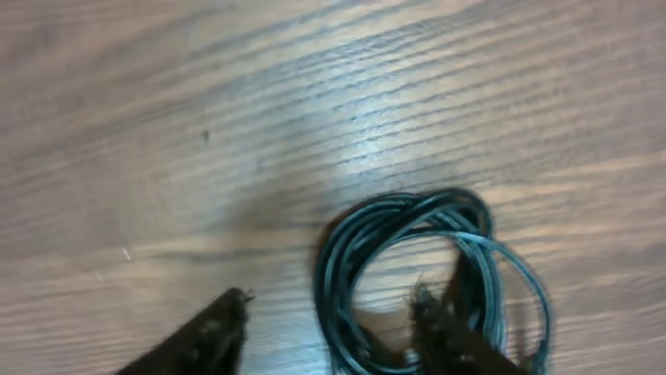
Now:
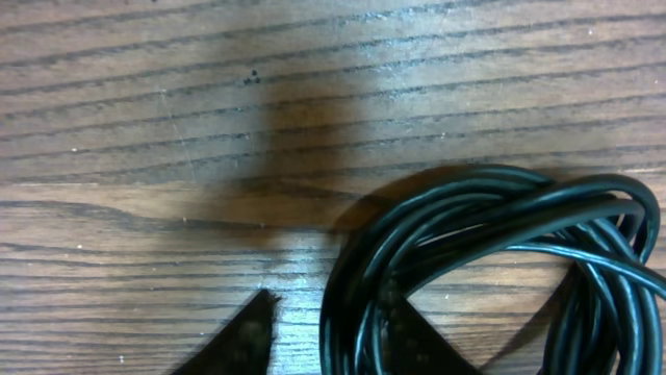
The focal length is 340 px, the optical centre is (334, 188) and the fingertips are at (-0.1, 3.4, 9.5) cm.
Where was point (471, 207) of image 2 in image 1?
[385, 218]
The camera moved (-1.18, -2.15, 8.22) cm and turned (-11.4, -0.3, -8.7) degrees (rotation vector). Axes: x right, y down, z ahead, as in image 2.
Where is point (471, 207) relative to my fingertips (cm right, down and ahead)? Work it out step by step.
Same point in image 1: (385, 218)
Lens distortion: small
Corrected for the turn = (385, 218) rotated by (11.4, 0.3, 8.7) degrees = (387, 158)
Disparity in x = 387 − 471 = -84 px
Pixels from centre = 387 − 334 = 53 px
Depth = (focal length × move right − pixels from centre × move ahead) / disparity = (340 × (-1.18) − 53 × 8.22) / (-84) = (-401.2 − 435.66) / (-84) = -836.86 / (-84) = 10.0 cm
Right of the camera = (x − centre x) × depth / focal length = (471 − 334) × 10.0 / 340 = 4.0 cm
Down from the camera = (y − centre y) × depth / focal length = (207 − 188) × 10.0 / 340 = 0.6 cm
Offset = (right, down, depth) − fingertips = (4.0, 0.6, 10.0) − (-0.1, 3.4, 9.5) = (4.1, -2.8, 0.5) cm
Would the fingertips close on that exact spot? no
